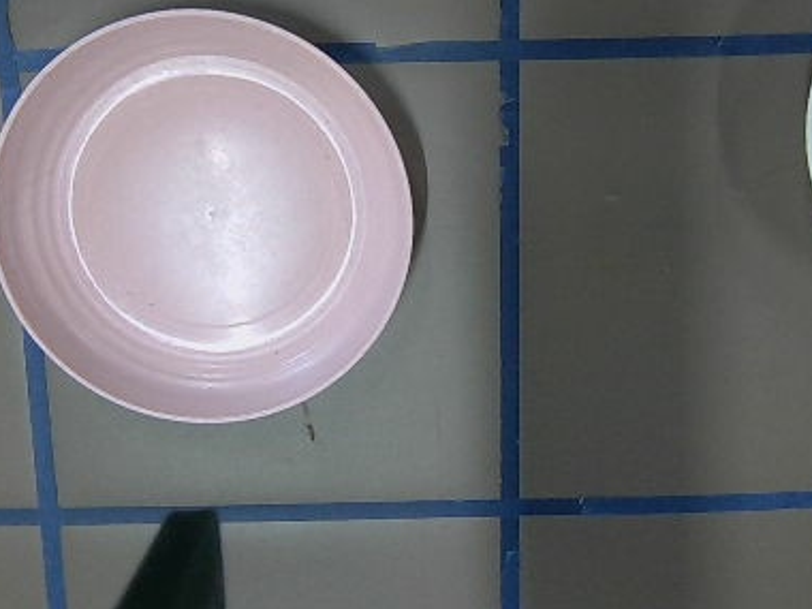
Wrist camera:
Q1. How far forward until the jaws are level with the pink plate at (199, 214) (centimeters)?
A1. About 33.6 cm

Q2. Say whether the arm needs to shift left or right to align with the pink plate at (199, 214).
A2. Left

